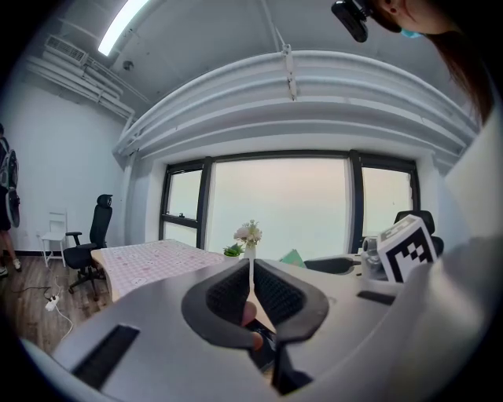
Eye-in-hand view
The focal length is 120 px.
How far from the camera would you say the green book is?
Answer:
approx. 18.6 cm
